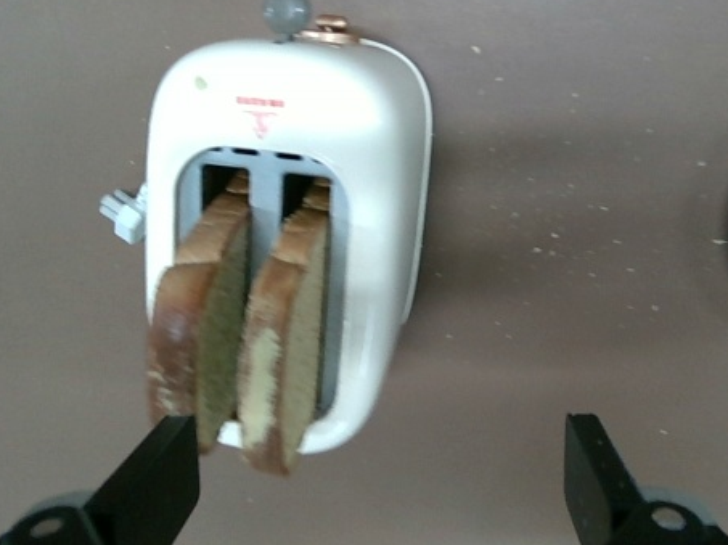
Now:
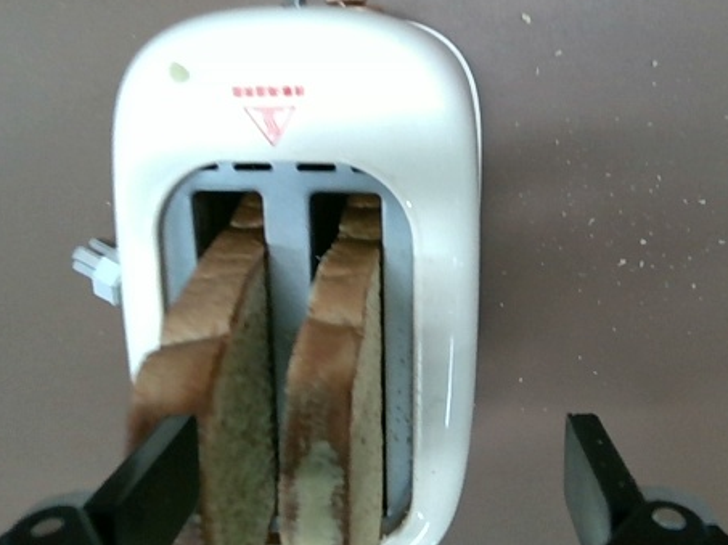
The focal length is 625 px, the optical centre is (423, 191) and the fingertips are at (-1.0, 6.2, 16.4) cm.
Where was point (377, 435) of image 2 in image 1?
[313, 344]
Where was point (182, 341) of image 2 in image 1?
[188, 262]
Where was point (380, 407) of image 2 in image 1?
[318, 326]
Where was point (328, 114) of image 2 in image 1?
[300, 122]
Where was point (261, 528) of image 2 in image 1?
[228, 401]
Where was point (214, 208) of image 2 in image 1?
[216, 177]
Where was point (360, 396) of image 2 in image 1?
[299, 309]
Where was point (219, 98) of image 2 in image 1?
[226, 103]
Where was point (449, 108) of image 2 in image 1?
[385, 125]
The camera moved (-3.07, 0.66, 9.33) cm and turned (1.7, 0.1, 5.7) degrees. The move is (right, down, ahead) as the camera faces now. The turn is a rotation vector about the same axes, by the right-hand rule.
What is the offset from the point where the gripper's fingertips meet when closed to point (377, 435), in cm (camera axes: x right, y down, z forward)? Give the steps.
Match in image 1: (313, 344)
Lens distortion: small
With the camera's turn undone = (313, 344) rotated by (-1.7, -0.1, -5.7) degrees = (328, 374)
Shift in y = 374 − 435 = -61 px
Pixels from centre = 374 − 191 = 183 px
Depth = (focal length × move down − pixels from centre × move ahead) / shift = (625 × 0.66 − 183 × 9.33) / (-61) = (412.5 − 1707.39) / (-61) = -1294.89 / (-61) = 21.2 cm
Right of the camera = (x − centre x) × depth / focal length = (377 − 423) × 21.2 / 625 = -1.6 cm
Down from the camera = (y − centre y) × depth / focal length = (435 − 191) × 21.2 / 625 = 8.3 cm
Offset = (right, down, depth) − fingertips = (-1.6, 8.3, 21.2) − (-1.0, 6.2, 16.4) = (-0.6, 2.1, 4.8) cm
Between the fingers? no
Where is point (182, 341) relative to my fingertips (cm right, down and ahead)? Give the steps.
Match in image 1: (188, 262)
Lens distortion: small
With the camera's turn undone = (188, 262) rotated by (-1.7, -0.1, -5.7) degrees = (195, 304)
Shift in y = 304 − 341 = -37 px
Pixels from centre = 304 − 191 = 113 px
Depth = (focal length × move down − pixels from centre × move ahead) / shift = (625 × 0.66 − 113 × 9.33) / (-37) = (412.5 − 1054.29) / (-37) = -641.79 / (-37) = 17.3 cm
Right of the camera = (x − centre x) × depth / focal length = (182 − 423) × 17.3 / 625 = -6.7 cm
Down from the camera = (y − centre y) × depth / focal length = (341 − 191) × 17.3 / 625 = 4.2 cm
Offset = (right, down, depth) − fingertips = (-6.7, 4.2, 17.3) − (-1.0, 6.2, 16.4) = (-5.7, -2.0, 0.9) cm
Between the fingers? no
